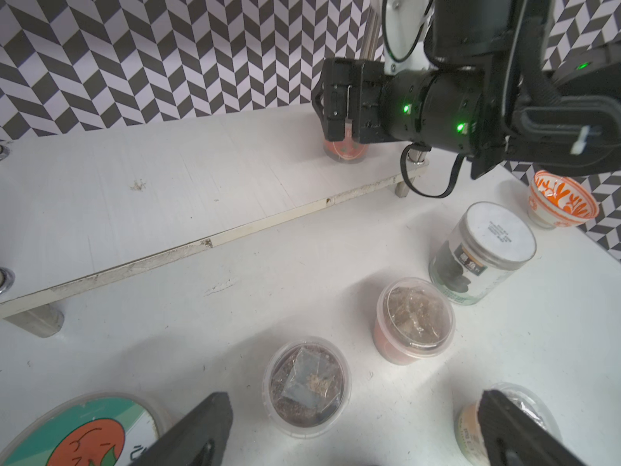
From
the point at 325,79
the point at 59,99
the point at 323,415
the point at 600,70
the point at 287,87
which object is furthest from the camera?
the point at 287,87

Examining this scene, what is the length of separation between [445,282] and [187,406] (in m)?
0.306

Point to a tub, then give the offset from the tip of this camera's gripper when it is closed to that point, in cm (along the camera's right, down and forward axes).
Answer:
(306, 387), offset (-1.4, 5.7, 10.8)

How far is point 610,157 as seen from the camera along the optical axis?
0.140 metres

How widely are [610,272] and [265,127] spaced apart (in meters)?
0.602

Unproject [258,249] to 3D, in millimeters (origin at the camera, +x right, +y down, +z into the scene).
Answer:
(-63, 22, 345)

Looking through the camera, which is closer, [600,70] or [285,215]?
[600,70]

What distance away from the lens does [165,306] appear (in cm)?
29.3

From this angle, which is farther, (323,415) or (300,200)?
(300,200)

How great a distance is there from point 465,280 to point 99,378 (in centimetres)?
38.1

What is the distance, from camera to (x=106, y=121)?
43.5cm

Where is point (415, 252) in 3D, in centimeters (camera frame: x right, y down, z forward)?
(15.6, 2.8, 36.7)

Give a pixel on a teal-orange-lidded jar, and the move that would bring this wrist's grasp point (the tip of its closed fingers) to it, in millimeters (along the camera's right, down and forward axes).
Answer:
(81, 435), offset (-140, 50, 66)

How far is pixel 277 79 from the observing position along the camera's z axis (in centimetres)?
50.3

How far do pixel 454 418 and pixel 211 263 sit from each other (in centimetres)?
31.1

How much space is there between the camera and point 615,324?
12.56 inches

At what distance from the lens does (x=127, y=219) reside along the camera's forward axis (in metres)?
0.274

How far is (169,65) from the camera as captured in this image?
1.379 ft

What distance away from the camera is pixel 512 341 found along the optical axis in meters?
0.295
